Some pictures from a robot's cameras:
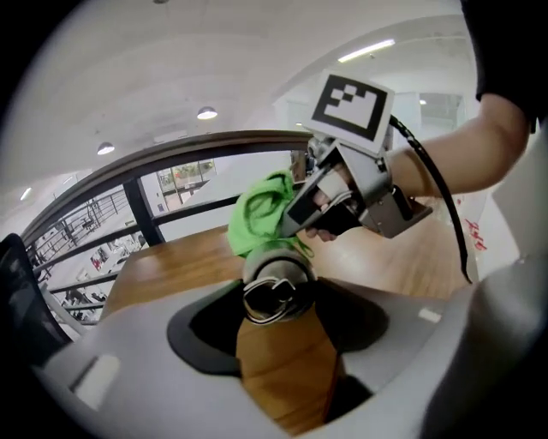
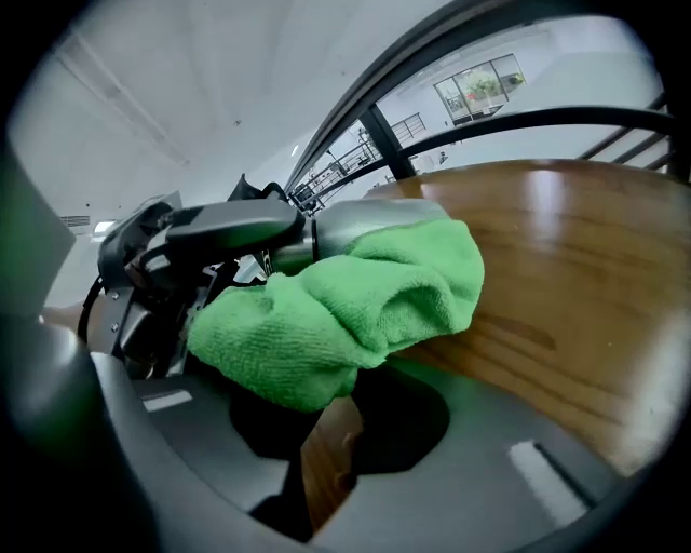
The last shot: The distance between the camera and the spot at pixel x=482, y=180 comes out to 18.3 cm.
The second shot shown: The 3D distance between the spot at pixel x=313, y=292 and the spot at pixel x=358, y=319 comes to 2.5 cm.
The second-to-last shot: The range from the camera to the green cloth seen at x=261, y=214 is 13.4 cm.
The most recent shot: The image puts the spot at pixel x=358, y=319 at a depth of 6.7 cm.
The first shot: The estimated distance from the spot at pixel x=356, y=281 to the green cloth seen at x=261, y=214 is 19.6 cm.
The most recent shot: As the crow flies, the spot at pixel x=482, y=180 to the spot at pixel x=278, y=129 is 477.6 cm.
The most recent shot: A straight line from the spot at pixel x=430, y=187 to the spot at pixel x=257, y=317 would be 33.1 cm long.
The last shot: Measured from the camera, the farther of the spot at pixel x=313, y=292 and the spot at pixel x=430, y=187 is the spot at pixel x=430, y=187.
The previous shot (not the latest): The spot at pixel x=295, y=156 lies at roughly 212.2 cm from the camera.
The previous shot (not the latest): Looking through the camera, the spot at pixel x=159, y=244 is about 30.9 cm away.
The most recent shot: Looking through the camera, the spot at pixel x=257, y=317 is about 6.4 cm away.
